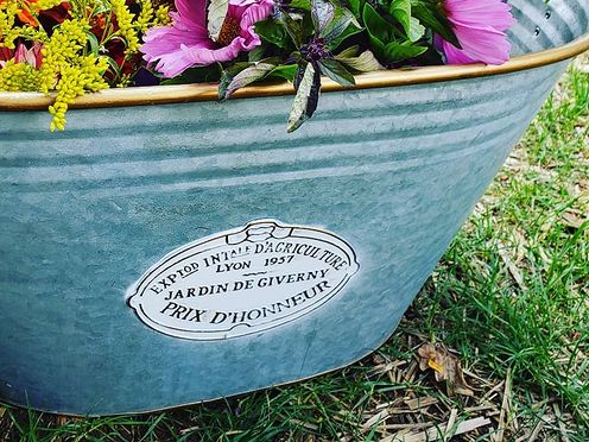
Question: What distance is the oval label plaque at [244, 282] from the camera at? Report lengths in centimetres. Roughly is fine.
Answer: 84 cm

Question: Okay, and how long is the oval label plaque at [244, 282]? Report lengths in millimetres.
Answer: 140 mm

